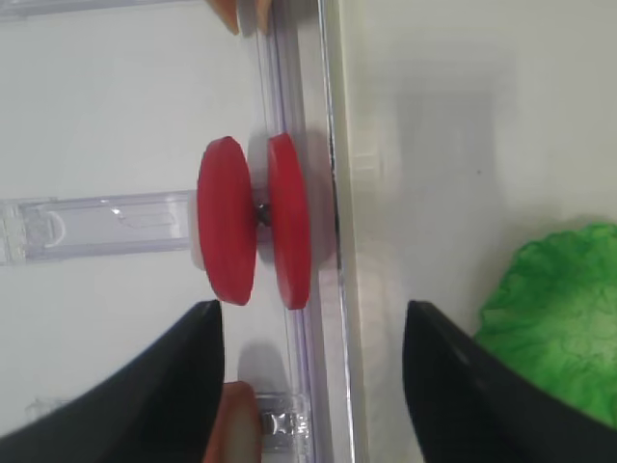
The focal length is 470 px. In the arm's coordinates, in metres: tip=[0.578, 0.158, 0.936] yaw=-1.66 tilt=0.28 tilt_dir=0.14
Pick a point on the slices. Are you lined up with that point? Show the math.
Slices: at (254, 220)
Going straight down, the gripper lands at: (326, 233)
Offset right in the image ≈ -0.039 m
Offset up in the image ≈ 0.009 m
Image right, in the arm's axes = (cos(yaw), sin(yaw)) = (cos(-1.66), sin(-1.66)) = (-0.089, -0.996)
Image up, in the arm's axes = (-sin(yaw), cos(yaw)) = (0.996, -0.089)
Move = offset right × image right + offset up × image up = -0.039 × (-0.089, -0.996) + 0.009 × (0.996, -0.089) = (0.012, 0.038) m
Goal = tip + move = (0.578, 0.158) + (0.012, 0.038) = (0.590, 0.196) m
Length of the move = √(0.012² + 0.038²) = 0.040 m
Lined up (within 0.02 m)? 0.040 ≥ 0.02, so no
